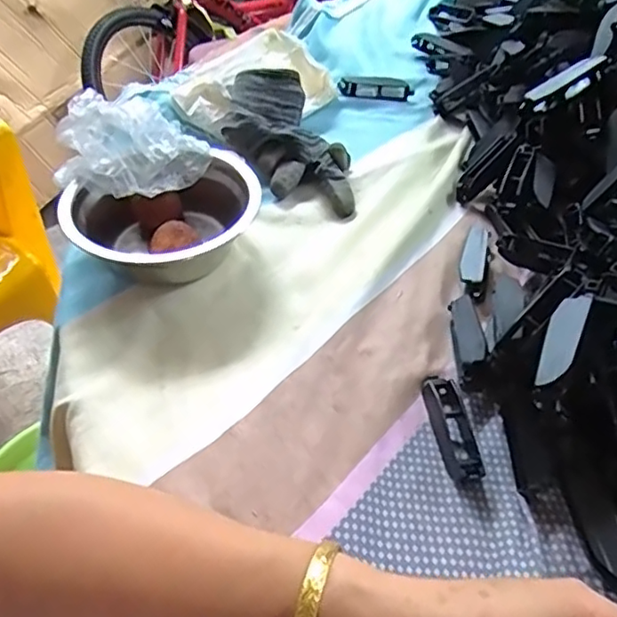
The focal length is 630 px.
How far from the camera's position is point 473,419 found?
14.80 inches

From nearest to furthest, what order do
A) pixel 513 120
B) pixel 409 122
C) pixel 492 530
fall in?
pixel 492 530 < pixel 513 120 < pixel 409 122

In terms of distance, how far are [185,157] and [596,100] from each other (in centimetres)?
33.8

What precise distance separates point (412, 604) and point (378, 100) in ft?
1.76

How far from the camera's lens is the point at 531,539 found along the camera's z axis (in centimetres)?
32.2

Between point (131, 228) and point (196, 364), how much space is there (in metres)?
0.15

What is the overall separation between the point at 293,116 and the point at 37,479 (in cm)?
40.2

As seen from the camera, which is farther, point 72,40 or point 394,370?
point 72,40

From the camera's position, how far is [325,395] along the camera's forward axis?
0.38m

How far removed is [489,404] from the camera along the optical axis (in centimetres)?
38.5

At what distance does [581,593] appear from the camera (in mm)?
230

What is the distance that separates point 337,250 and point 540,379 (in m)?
0.20

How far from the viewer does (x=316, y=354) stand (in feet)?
1.31

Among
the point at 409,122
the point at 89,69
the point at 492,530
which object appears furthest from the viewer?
the point at 89,69

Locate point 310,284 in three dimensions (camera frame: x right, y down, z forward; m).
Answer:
(0.002, -0.017, 0.452)

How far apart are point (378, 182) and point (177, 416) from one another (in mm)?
281

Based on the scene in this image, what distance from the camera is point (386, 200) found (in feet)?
1.72

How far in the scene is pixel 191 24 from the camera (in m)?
2.16

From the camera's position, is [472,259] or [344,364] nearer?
[344,364]

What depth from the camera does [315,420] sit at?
0.37 m

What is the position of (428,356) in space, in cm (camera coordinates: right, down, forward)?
(7.8, 3.1, 40.7)

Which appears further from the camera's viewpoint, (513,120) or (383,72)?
(383,72)

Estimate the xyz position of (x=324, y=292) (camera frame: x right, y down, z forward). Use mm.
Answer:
(11, -11, 444)
